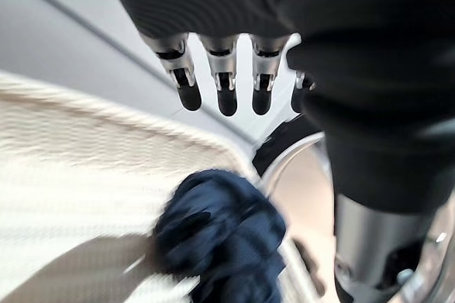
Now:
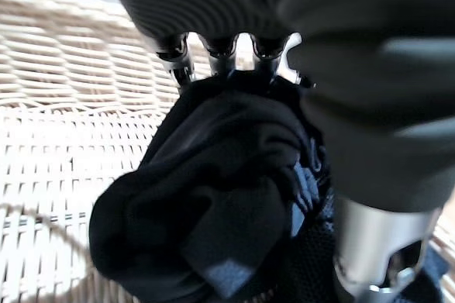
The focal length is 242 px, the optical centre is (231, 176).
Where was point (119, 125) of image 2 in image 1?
[126, 174]
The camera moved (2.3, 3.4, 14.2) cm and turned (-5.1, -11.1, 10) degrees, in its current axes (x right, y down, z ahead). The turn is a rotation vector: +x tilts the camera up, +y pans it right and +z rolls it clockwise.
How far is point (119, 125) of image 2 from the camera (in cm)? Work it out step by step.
Same point in image 1: (126, 174)
Lens distortion: small
Without the rotation = (126, 174) rotated by (5.1, 11.1, -10) degrees = (177, 166)
Disparity in x = 177 − 119 = 58 px
Pixels from centre = 177 − 231 = -54 px
Depth = (focal length × move right − pixels from centre × move ahead) / disparity = (242 × 2.3 − (-54) × 14.2) / 58 = (556.6 − (-766.8)) / 58 = 1323.4 / 58 = 22.8 cm
